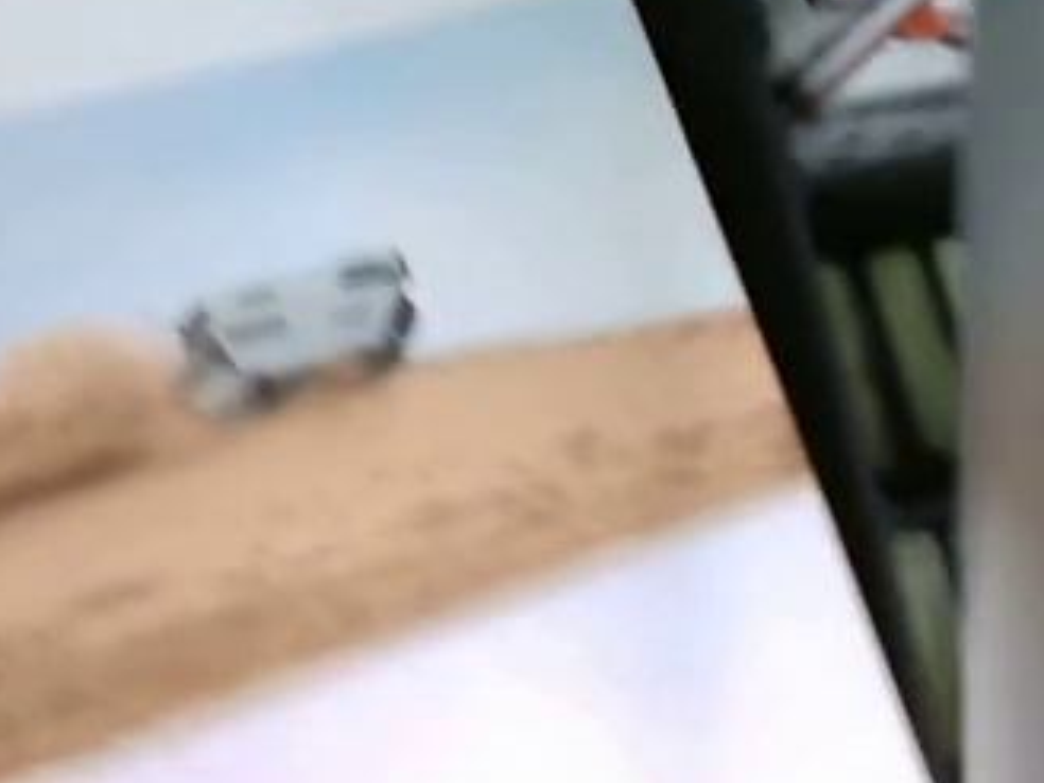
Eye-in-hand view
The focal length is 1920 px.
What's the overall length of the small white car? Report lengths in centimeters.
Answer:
5 centimeters
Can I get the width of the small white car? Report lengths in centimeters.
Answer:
2 centimeters
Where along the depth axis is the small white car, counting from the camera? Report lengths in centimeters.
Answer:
40 centimeters
